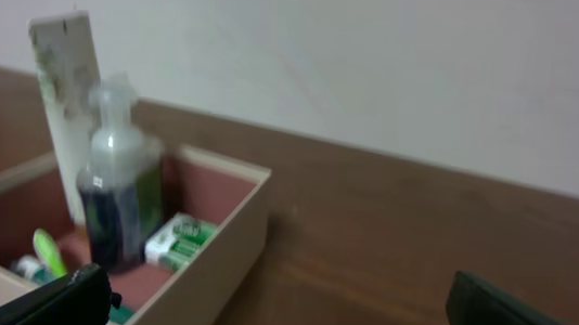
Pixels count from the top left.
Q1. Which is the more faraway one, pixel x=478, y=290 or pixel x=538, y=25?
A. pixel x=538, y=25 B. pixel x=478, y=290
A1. A.

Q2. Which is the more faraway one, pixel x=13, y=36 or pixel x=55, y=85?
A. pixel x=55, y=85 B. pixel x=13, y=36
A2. B.

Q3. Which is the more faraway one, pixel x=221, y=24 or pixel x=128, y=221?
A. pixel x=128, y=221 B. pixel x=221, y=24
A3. B.

